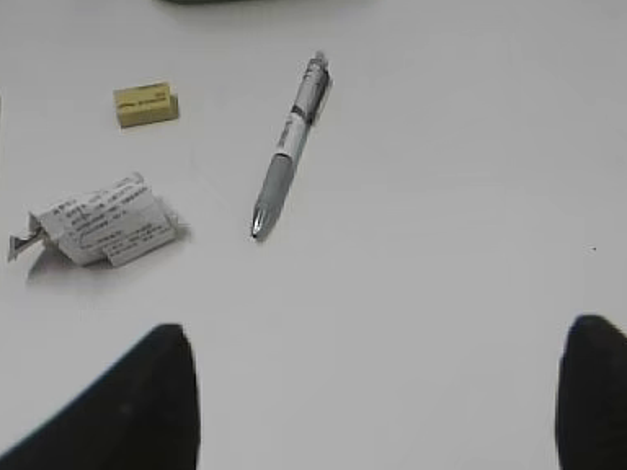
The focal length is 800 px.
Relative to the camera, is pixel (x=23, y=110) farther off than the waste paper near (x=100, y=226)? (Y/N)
Y
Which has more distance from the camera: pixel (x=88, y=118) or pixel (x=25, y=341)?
pixel (x=88, y=118)
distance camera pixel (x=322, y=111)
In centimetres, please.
47.5 centimeters
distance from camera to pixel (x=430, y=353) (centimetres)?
37.5 centimeters
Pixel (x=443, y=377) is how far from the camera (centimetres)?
36.7 centimeters
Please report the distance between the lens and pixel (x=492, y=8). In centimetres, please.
52.3 centimeters
